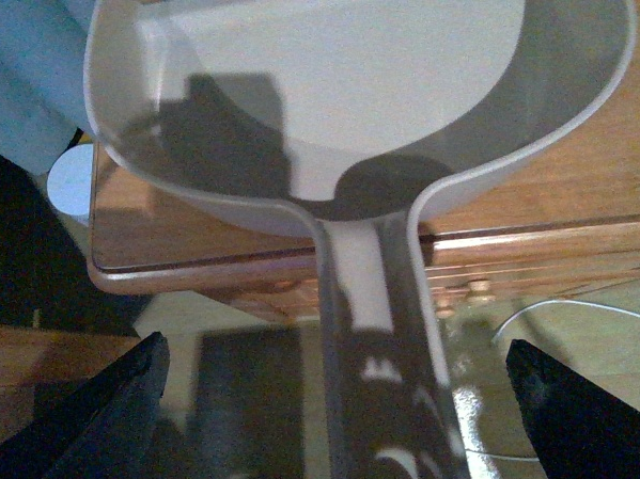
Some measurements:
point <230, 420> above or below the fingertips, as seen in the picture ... below
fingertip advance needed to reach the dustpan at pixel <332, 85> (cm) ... 15.8
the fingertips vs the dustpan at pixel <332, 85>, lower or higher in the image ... lower
